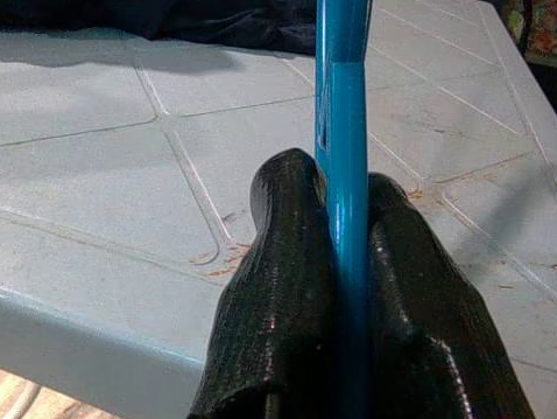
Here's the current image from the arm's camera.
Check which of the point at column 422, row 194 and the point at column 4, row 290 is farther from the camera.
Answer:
point at column 422, row 194
